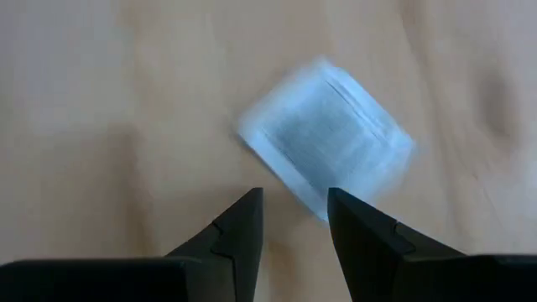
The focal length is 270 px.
Input: Is the fingertip distance to the little white antiseptic wipe packet shorter than 7 cm?
A) No
B) Yes
Output: B)
